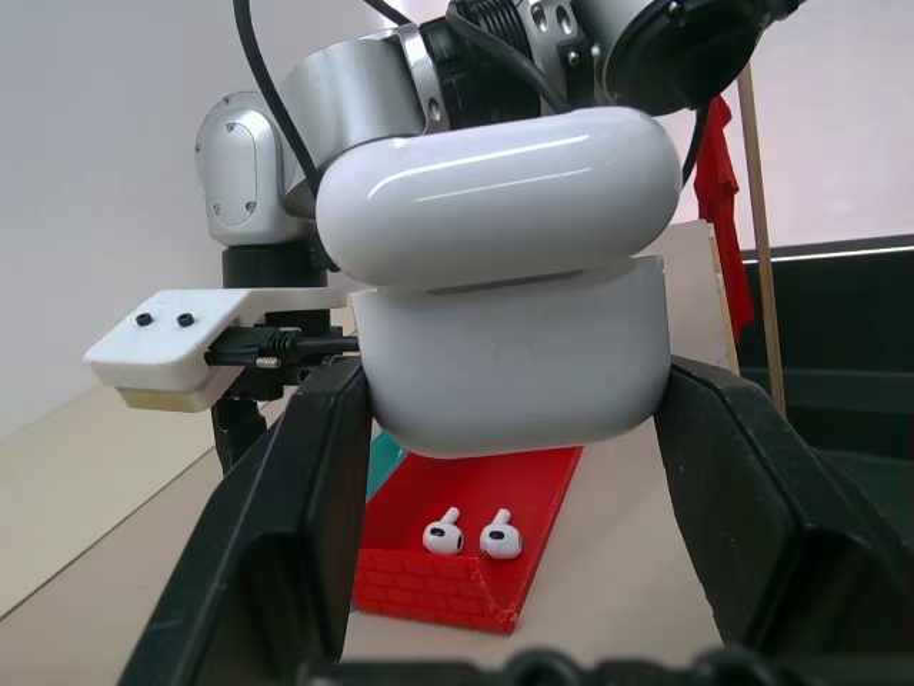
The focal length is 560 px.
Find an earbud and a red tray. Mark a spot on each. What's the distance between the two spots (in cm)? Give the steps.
Earbud: at (500, 539), depth ≈ 22.7 cm
Red tray: at (467, 589), depth ≈ 19.4 cm
Difference in the image plane ≈ 1.5 cm
Depth difference = 22.7 − 19.4 = 3.3 cm
Total distance = √(difference in the image plane² + depth difference²) = √(1.5² + 3.3²) = 3.6 cm
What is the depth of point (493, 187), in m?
0.072
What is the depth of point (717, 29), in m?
0.213
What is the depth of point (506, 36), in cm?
22.4
